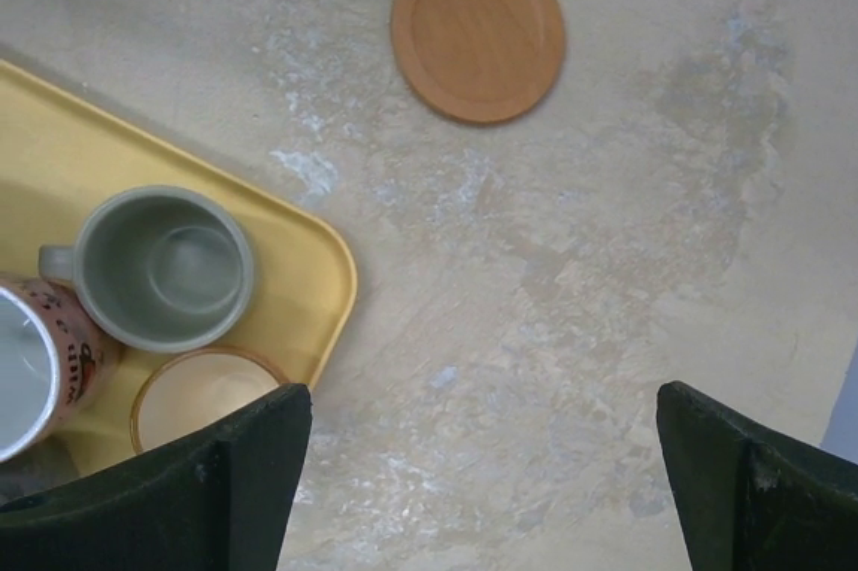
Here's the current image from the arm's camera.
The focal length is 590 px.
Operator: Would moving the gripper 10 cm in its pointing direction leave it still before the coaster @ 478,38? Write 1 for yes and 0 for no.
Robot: 1
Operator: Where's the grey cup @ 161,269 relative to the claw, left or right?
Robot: left
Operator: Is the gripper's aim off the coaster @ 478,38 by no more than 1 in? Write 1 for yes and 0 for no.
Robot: 1
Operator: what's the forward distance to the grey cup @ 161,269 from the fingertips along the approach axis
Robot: 11.1 cm
